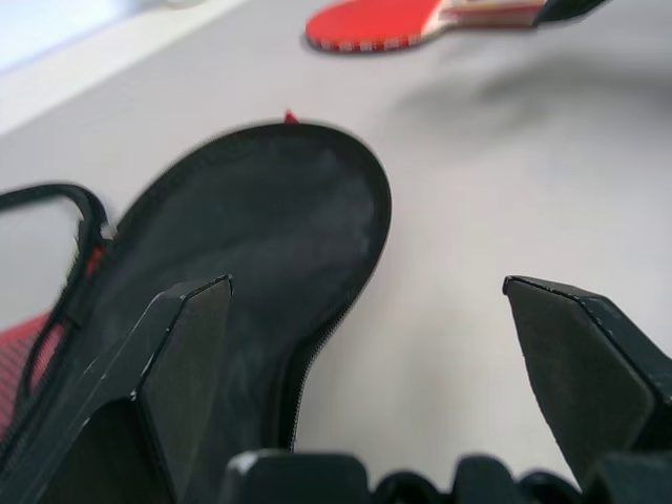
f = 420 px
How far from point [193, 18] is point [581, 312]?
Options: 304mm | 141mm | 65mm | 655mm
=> 655mm
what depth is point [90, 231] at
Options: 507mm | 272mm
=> 272mm
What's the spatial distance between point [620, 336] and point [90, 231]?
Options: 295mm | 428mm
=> 295mm
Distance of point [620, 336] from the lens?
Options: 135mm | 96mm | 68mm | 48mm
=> 68mm
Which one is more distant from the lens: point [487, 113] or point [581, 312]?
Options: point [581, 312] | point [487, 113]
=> point [487, 113]
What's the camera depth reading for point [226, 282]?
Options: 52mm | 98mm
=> 98mm
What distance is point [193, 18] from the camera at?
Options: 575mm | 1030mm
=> 575mm
